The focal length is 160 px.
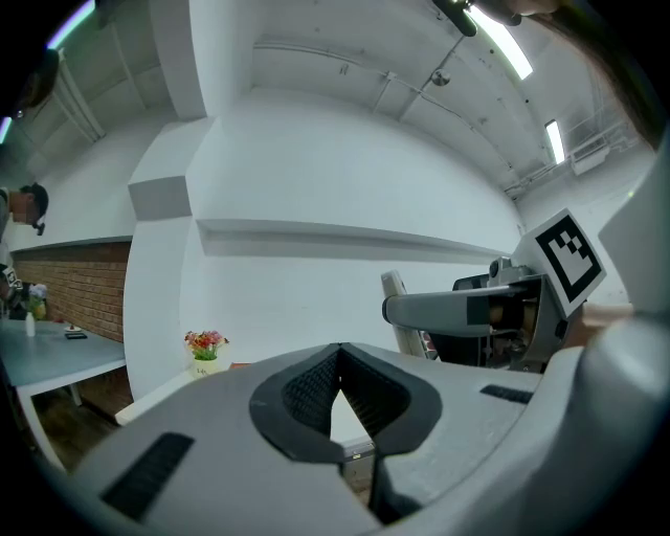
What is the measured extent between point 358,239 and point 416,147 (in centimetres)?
134.2

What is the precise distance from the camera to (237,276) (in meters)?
0.79

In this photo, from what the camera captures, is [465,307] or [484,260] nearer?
[465,307]

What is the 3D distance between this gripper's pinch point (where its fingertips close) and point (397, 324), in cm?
4.2

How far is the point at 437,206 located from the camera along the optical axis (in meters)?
1.19

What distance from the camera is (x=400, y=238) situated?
42.92 inches

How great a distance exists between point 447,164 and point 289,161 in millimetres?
1863

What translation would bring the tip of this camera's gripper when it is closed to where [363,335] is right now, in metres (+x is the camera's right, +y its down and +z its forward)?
(0.163, 0.376, 0.818)

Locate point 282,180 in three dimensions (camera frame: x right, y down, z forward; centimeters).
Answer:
(-31.1, -49.6, 82.1)

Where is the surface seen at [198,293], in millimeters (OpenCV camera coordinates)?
(-724, 144, 673)

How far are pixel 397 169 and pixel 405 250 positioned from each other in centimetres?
68.6

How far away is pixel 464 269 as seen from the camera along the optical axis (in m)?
1.38

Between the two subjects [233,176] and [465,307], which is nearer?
[465,307]

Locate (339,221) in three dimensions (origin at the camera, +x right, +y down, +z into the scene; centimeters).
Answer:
(2.0, -25.2, 86.4)

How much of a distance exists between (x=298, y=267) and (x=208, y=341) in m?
0.58

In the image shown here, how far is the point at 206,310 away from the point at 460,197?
2.38 m

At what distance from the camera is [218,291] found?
2.436ft

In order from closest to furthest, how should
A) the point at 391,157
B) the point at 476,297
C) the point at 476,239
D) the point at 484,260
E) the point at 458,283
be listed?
the point at 476,297
the point at 458,283
the point at 391,157
the point at 476,239
the point at 484,260

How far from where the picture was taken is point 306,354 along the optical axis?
9.0 centimetres

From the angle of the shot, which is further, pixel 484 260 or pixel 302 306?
pixel 484 260

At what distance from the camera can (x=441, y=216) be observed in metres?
1.18

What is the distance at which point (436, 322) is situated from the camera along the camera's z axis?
0.321ft

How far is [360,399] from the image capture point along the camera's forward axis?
8.1cm

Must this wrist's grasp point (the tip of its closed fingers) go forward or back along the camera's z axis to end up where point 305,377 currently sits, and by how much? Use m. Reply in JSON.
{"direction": "back", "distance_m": 0.041}

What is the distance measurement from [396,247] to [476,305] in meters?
1.14

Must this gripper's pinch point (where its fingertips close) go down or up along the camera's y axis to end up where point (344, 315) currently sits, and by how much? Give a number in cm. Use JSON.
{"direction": "down", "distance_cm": 24.2}

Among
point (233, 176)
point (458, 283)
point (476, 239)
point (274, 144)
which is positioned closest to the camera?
point (233, 176)
